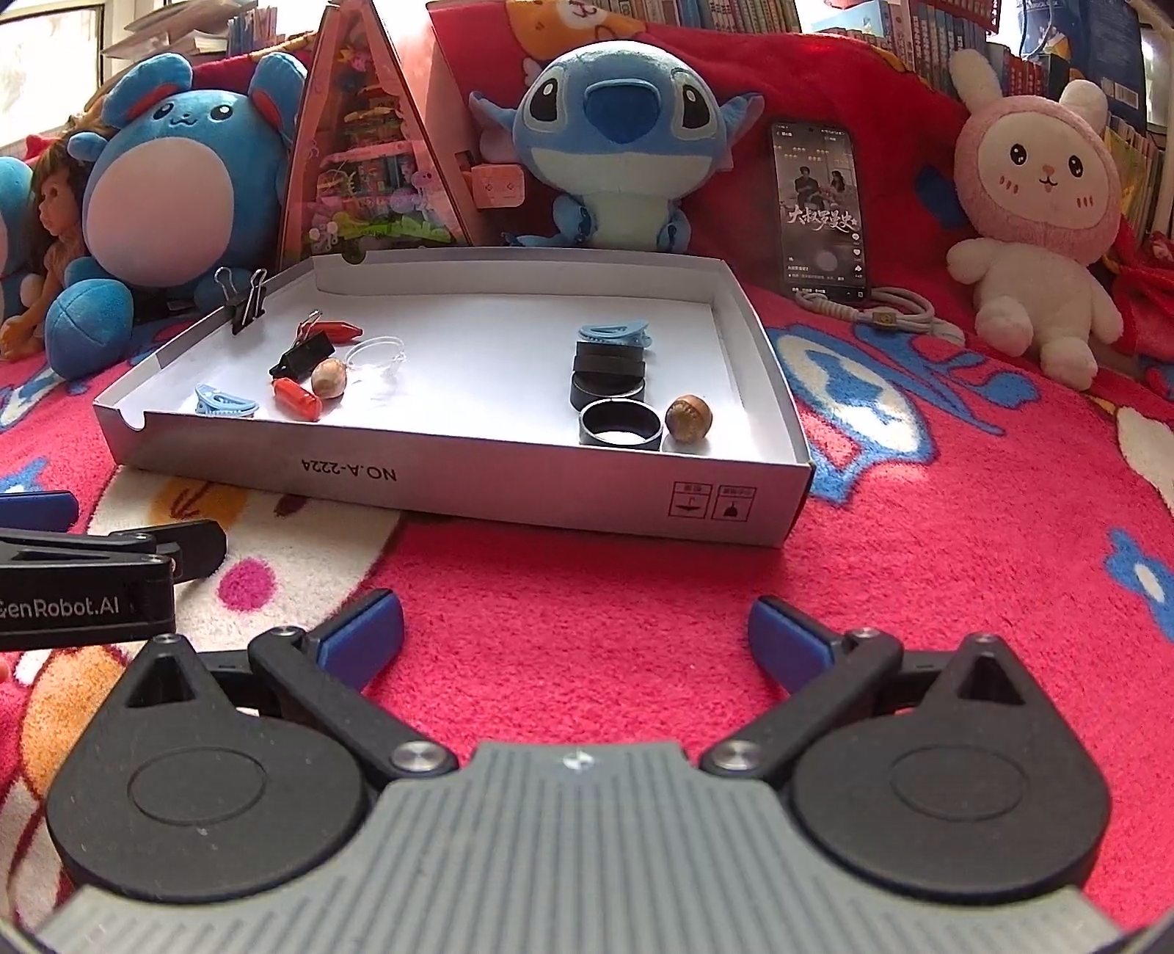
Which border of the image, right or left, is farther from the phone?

Left.

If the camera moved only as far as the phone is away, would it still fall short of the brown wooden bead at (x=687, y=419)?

No.

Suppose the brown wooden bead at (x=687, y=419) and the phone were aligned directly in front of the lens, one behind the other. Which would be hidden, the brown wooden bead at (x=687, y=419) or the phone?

The phone.

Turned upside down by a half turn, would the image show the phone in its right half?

No.

